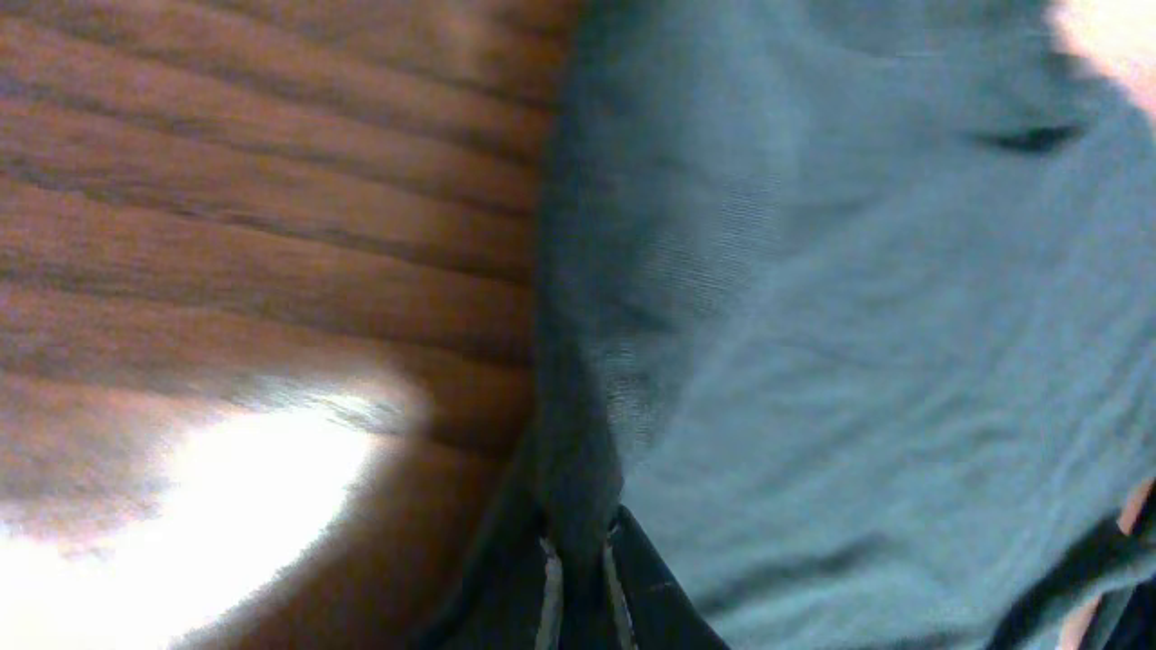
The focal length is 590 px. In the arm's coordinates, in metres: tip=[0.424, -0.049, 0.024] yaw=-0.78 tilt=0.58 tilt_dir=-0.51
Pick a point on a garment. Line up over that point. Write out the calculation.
Garment: at (849, 228)
Spot straight below the gripper: (494, 447)
Offset right in the picture ≈ 0.105 m
Offset up in the picture ≈ 0.039 m
Picture right, in the arm's axes = (cos(yaw), sin(yaw)) = (cos(-0.78), sin(-0.78)) = (0.711, -0.703)
Picture up, in the arm's axes = (-sin(yaw), cos(yaw)) = (0.703, 0.711)
Move = offset right × picture right + offset up × picture up = 0.105 × (0.711, -0.703) + 0.039 × (0.703, 0.711) = (0.102, -0.046) m
New position = tip + move = (0.424, -0.049) + (0.102, -0.046) = (0.526, -0.095) m
Length of the move = √(0.102² + (-0.046)²) = 0.112 m
Already lined up (within 0.02 m)? 0.112 ≥ 0.02, so no
